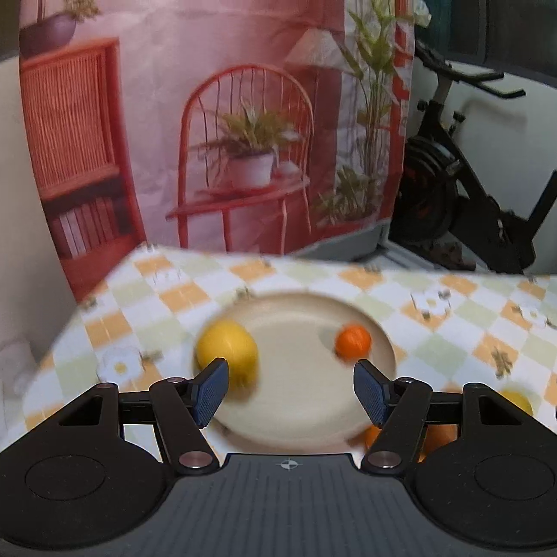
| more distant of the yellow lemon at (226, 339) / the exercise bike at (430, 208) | exercise bike |
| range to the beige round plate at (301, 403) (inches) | 11 |
